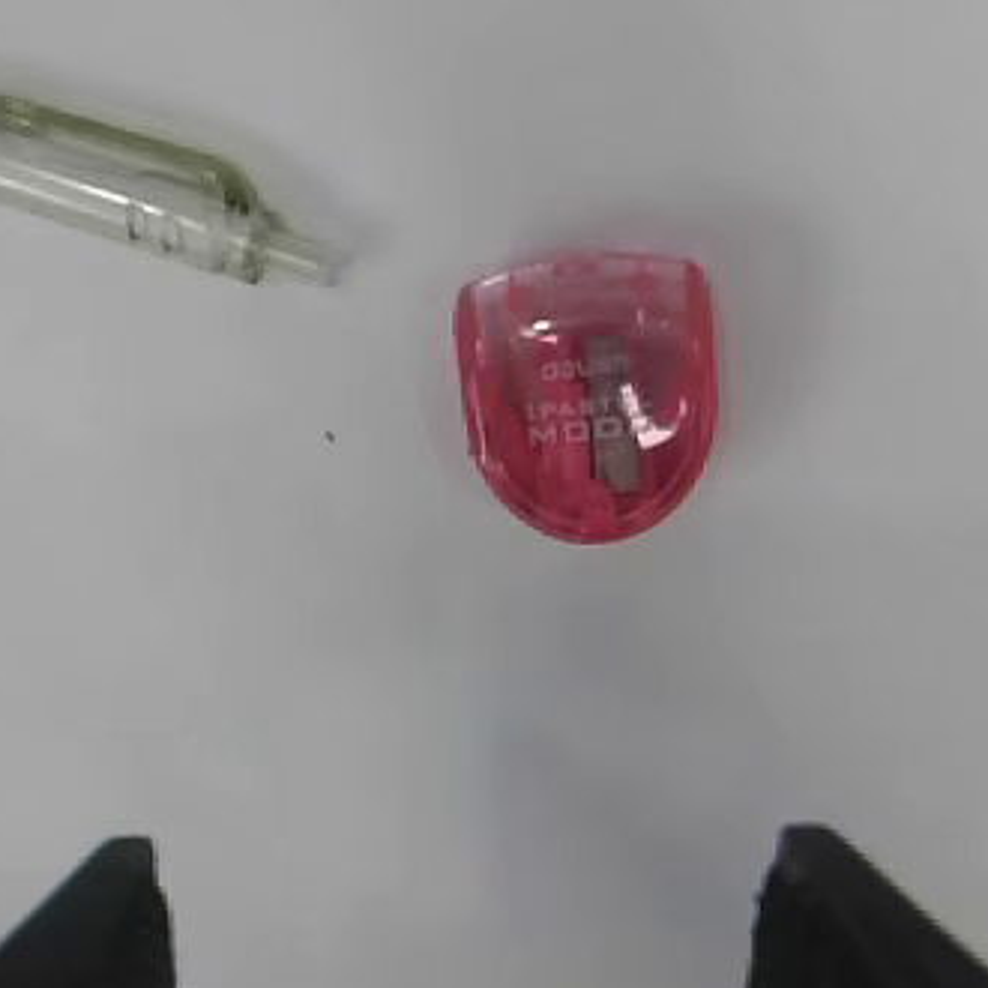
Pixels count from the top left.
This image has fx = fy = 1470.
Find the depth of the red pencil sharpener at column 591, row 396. 0.208 metres
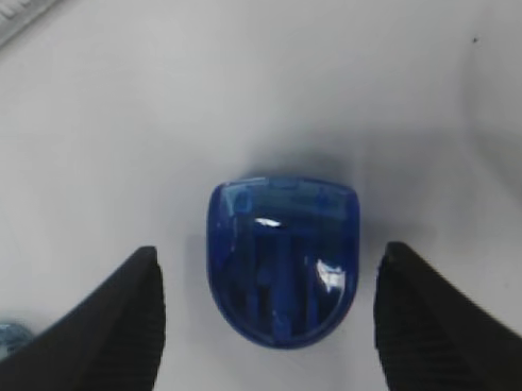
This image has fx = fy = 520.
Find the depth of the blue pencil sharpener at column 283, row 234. 0.122 metres
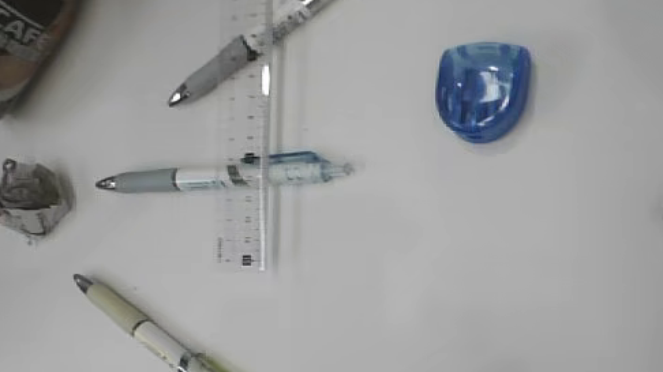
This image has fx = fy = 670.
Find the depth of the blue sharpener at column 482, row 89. 0.276 metres
